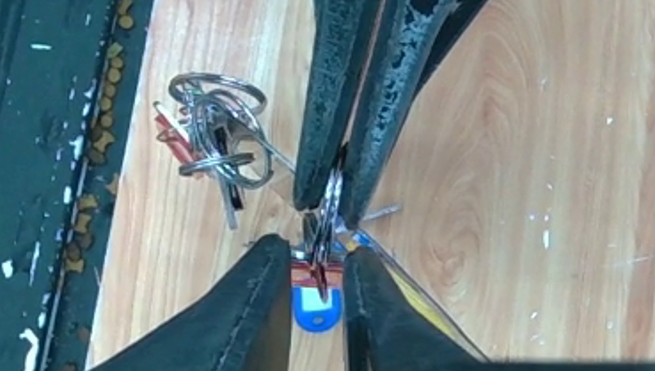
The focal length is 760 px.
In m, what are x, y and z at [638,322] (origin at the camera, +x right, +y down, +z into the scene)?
(0.158, 0.069, 0.384)

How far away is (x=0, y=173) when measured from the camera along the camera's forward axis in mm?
358

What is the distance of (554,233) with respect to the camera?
0.382 m

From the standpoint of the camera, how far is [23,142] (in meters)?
0.360

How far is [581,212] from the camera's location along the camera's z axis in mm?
384

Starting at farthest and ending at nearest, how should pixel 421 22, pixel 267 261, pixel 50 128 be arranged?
1. pixel 50 128
2. pixel 267 261
3. pixel 421 22

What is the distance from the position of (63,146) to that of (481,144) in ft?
0.667

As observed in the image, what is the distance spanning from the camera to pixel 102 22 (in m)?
0.367

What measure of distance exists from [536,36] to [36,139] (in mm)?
252

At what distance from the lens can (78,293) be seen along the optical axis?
0.361m

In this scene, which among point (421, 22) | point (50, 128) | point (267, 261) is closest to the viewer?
point (421, 22)

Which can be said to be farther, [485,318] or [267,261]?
[485,318]

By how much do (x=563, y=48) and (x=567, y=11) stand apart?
20 mm

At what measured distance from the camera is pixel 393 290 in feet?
0.382

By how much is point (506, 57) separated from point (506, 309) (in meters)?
0.127

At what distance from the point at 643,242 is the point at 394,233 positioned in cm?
13.0

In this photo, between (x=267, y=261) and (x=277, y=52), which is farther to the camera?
(x=277, y=52)

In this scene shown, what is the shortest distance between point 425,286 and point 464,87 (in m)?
0.101

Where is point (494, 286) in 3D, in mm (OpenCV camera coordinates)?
(83, 50, 378)

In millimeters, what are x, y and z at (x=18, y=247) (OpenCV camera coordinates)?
(-143, 29, 358)

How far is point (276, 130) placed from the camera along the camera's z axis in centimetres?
37.2

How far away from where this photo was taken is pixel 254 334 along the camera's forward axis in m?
0.100

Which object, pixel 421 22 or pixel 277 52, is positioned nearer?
pixel 421 22
